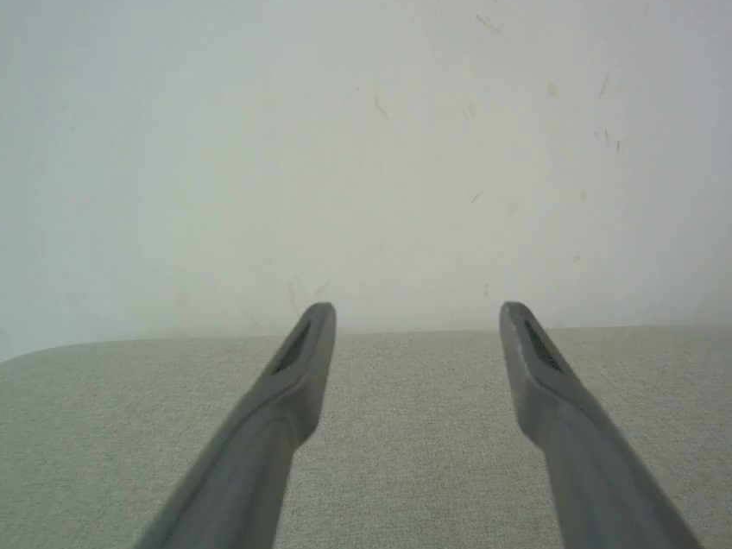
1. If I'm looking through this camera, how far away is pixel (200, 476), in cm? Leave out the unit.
6.6
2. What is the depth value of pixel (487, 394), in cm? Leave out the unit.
33.1
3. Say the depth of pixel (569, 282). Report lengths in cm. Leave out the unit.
56.4
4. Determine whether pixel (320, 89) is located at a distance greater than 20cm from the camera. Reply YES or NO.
YES
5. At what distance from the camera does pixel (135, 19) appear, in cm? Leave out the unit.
45.6
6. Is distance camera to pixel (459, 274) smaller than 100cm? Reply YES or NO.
YES
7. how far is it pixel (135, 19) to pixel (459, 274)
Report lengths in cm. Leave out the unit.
46.2
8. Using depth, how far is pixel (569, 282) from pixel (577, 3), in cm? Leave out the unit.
34.8
